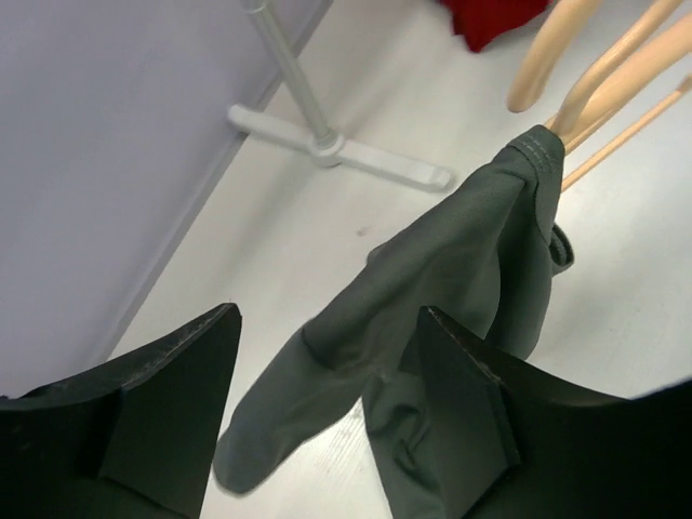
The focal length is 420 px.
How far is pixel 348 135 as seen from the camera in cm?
63.5

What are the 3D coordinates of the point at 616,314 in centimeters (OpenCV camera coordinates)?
(30.8, 5.3, 46.8)

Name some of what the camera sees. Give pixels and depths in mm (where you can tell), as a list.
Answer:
- hanger (589, 83)
- t-shirt (454, 249): 156 mm

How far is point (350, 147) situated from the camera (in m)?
0.604

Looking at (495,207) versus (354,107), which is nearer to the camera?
(495,207)

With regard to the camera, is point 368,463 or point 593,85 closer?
point 593,85

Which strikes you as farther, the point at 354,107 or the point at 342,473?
the point at 354,107

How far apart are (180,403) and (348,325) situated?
7.7cm

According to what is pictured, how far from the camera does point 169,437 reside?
91mm

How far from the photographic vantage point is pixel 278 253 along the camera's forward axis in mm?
615

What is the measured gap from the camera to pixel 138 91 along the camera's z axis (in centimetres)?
53.4

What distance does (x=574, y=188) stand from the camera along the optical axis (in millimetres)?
518

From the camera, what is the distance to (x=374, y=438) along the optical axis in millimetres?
497

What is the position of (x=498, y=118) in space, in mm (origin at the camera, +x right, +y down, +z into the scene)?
(215, -202, 572)

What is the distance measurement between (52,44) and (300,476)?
555 millimetres

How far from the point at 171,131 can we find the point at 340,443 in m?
0.484

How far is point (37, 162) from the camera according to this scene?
470 millimetres

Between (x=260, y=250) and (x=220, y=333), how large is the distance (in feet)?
1.663
